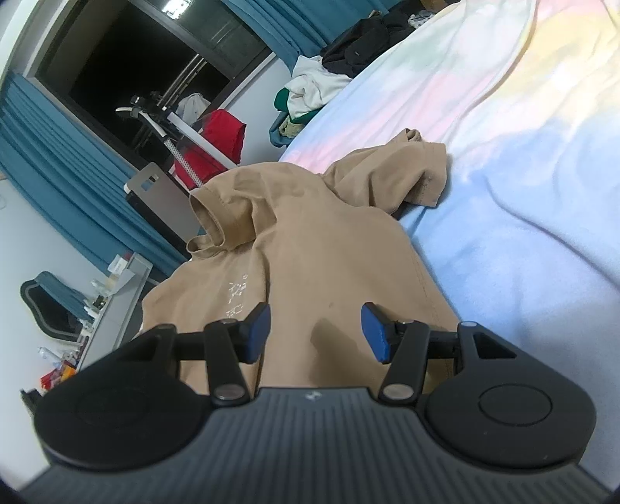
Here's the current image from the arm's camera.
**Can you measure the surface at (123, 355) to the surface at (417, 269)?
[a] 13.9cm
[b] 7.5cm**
[a]

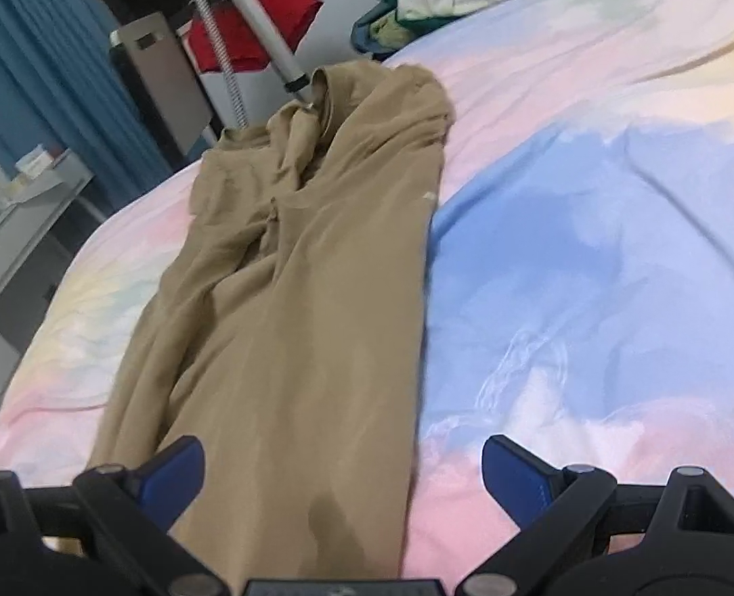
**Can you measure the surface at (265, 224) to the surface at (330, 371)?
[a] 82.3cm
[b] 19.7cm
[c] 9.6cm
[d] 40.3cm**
[b]

